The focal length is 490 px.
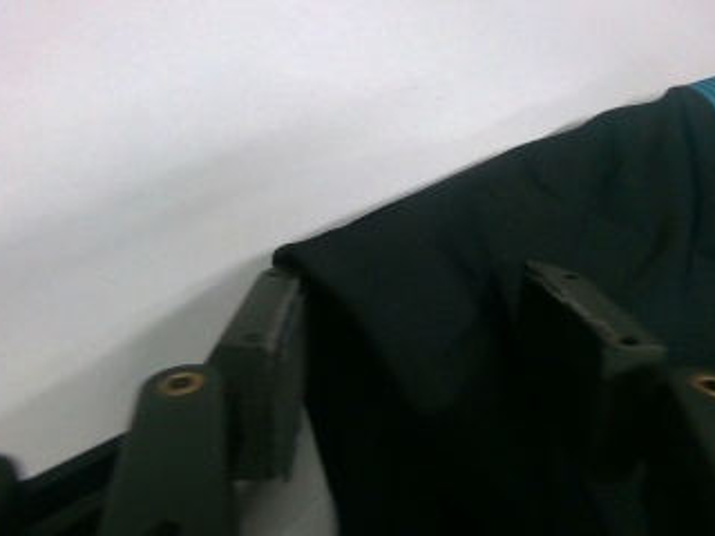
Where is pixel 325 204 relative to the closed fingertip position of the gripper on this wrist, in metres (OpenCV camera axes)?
(-0.022, -0.025, 0.018)

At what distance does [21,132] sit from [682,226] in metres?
0.17

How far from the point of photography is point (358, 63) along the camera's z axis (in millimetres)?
157

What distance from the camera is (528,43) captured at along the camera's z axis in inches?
7.27

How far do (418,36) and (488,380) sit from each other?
0.13 metres

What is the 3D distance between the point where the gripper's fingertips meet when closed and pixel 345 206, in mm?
35

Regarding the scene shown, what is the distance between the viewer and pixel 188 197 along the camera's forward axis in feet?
0.40

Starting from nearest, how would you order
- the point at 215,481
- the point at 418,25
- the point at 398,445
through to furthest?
the point at 215,481, the point at 398,445, the point at 418,25

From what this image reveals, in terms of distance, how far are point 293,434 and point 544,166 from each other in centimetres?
9.8

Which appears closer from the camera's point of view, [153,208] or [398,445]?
[398,445]

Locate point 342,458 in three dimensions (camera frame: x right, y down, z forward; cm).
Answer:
(-0.3, 3.4, 8.7)

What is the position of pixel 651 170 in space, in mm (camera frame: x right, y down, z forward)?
(86, -28, 138)

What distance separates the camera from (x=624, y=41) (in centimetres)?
20.2

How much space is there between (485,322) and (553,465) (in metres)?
0.03

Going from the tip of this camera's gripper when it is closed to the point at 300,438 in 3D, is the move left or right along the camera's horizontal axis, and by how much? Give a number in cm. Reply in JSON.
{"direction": "left", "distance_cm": 2.3}

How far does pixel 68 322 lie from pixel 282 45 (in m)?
0.10

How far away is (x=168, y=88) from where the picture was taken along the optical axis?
0.444ft

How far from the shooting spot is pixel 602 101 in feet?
0.59

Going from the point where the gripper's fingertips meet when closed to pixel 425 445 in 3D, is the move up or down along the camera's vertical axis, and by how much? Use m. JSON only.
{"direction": "down", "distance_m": 0.025}

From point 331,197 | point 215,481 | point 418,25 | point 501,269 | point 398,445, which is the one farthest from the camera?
point 418,25

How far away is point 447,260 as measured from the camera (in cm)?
10.8

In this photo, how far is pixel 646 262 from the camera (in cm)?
12.2

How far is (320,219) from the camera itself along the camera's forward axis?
128 millimetres

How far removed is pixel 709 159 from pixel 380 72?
10.7cm

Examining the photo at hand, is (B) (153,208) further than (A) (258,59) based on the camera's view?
No

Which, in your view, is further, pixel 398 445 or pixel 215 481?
pixel 398 445

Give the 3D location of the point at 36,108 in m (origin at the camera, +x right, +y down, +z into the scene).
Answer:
(-0.080, -0.040, 0.123)
